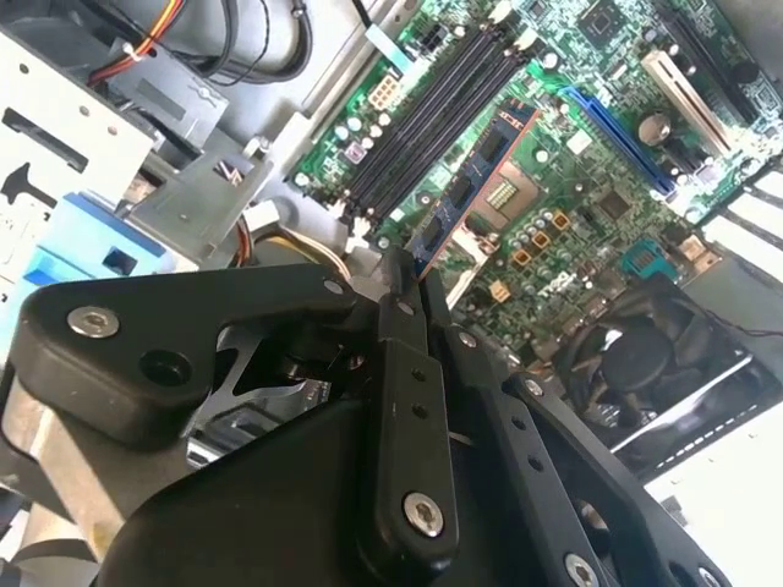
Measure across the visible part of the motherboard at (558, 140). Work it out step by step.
Real size ≈ 25.2 cm
Edge pixels: (410, 24), (713, 263)
Apparent size = √((713 - 410)² + (263 - 24)²) = 386 px
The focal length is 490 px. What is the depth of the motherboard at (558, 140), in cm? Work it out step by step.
Depth = focal length × real size / apparent size = 490 × 25.2 / 386 = 32.0 cm
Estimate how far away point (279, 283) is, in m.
0.102
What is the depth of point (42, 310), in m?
0.067
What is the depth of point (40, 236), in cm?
17.8
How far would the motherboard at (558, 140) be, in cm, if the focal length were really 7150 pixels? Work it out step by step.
Depth = focal length × real size / apparent size = 7150 × 25.2 / 386 = 466.8 cm
